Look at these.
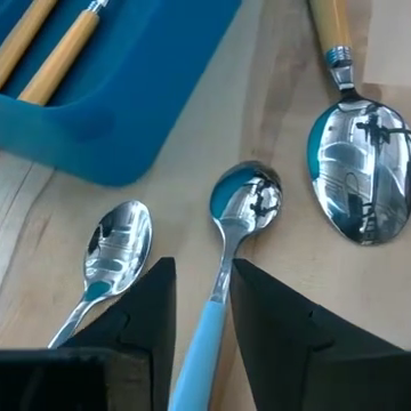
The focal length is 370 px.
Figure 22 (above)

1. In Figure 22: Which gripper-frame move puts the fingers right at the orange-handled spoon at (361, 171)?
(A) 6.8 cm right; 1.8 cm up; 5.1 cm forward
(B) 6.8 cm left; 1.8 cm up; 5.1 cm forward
A
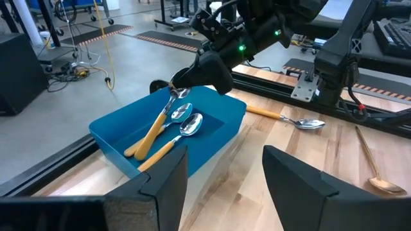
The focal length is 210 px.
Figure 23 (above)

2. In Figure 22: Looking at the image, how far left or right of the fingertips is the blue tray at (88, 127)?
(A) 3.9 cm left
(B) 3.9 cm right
A
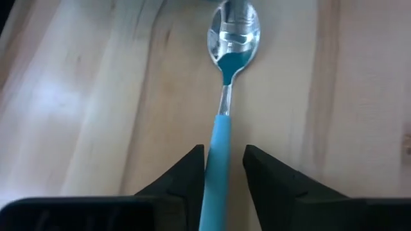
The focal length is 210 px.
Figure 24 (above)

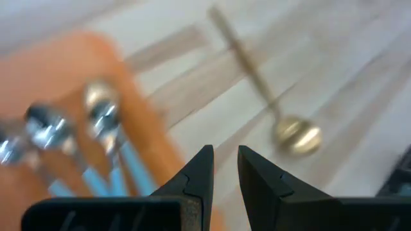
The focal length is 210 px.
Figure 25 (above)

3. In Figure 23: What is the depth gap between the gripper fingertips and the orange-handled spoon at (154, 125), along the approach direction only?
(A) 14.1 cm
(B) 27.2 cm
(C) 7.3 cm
B
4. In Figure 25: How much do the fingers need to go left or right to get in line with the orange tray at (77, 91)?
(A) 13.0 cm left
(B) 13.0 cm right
A
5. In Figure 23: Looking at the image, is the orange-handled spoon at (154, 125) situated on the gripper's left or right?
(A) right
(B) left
B
